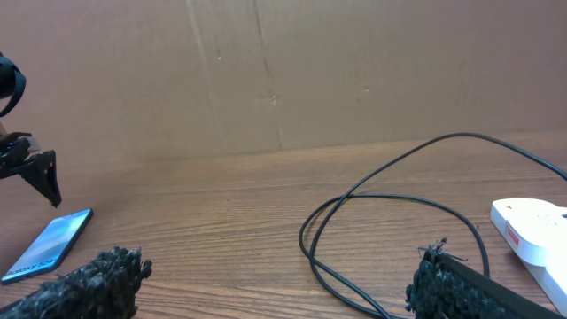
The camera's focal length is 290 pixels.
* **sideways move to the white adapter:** 24.0 centimeters to the right
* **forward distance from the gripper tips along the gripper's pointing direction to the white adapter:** 15.5 centimeters
